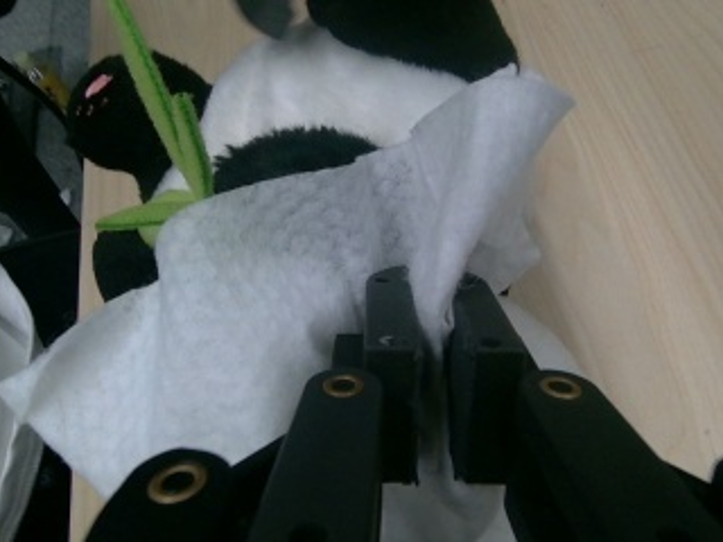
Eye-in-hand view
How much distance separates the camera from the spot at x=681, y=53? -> 27.2 centimeters.
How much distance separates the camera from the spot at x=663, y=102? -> 25.9 centimeters.
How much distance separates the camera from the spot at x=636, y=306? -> 21.6 centimeters.
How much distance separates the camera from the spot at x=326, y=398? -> 6.6 centimeters.
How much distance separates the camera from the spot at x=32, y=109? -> 115.6 centimeters.
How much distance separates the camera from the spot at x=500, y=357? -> 7.2 centimeters.
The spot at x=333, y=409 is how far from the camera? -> 6.4 centimeters.
